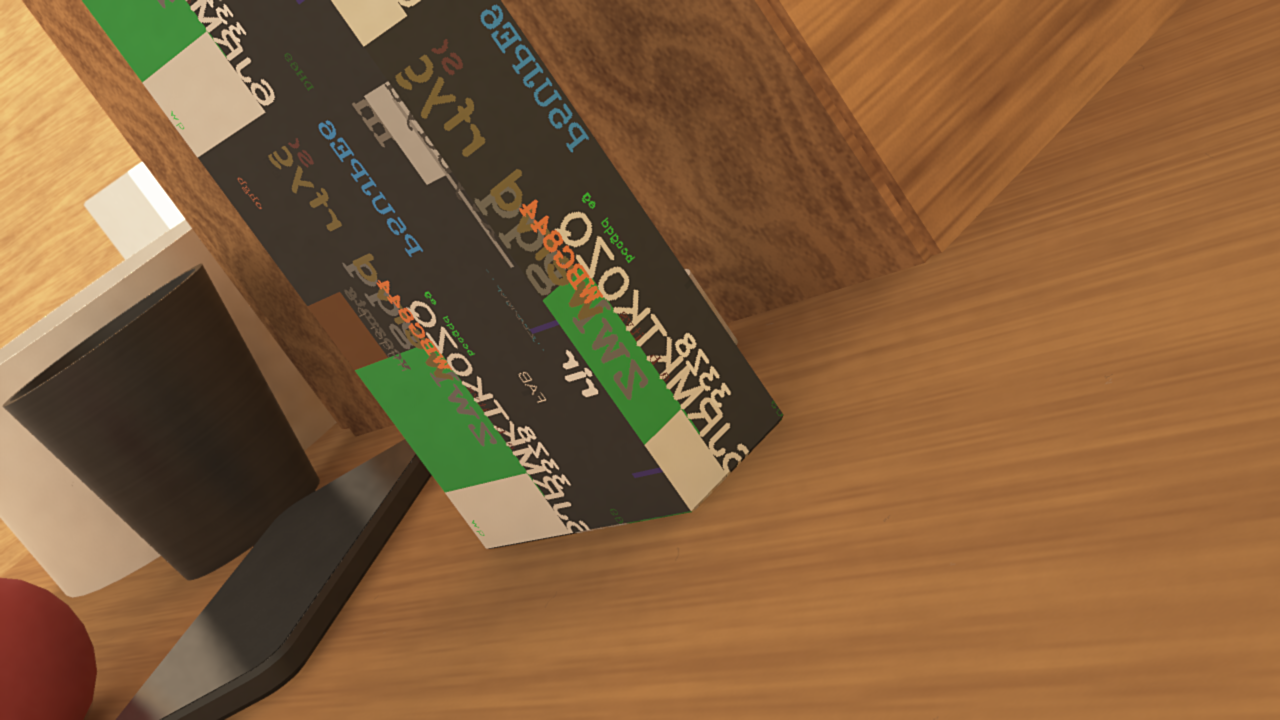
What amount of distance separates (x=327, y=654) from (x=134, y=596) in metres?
0.249

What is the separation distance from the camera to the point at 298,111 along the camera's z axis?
42.1 cm

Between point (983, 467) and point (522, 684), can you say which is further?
point (522, 684)

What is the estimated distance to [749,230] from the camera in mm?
510

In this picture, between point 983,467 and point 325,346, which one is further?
point 325,346

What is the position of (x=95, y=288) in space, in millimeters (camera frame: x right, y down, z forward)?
(-249, -33, 895)

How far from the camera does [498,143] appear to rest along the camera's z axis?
40.5 centimetres

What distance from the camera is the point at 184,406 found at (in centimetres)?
65.1

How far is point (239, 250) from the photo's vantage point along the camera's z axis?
69.9 cm

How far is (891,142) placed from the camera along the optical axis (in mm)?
471

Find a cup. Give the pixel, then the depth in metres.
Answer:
(172, 426), 0.650 metres

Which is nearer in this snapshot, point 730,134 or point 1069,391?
point 1069,391

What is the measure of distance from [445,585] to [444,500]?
7.8 centimetres

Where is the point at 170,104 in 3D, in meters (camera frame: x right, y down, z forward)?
(-0.109, -0.059, 0.454)

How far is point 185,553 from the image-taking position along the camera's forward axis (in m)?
0.670

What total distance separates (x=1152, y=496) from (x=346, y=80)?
0.191 metres

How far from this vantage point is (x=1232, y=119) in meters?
0.428

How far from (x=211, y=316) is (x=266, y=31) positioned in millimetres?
270
